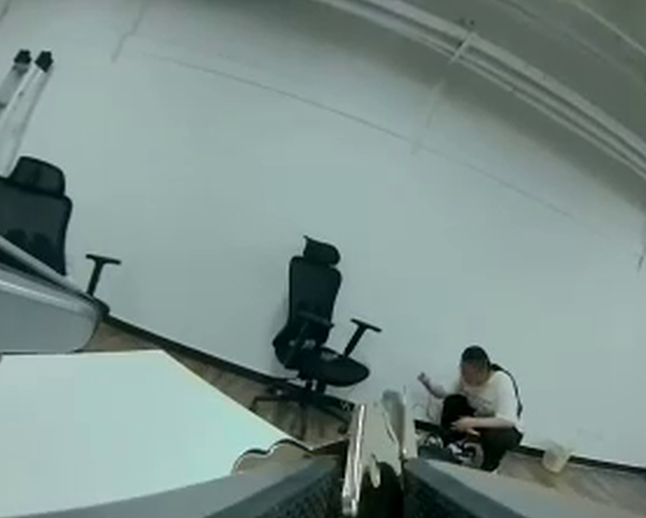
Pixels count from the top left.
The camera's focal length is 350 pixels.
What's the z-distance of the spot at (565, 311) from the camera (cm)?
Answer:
255.7 cm
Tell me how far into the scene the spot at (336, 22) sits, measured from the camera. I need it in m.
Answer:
2.500 m
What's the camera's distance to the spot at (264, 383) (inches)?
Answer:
101.1 in
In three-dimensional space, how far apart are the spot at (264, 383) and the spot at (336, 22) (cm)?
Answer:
284.3 cm
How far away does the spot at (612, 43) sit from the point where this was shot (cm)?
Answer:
197.9 cm
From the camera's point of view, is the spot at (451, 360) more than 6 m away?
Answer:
no
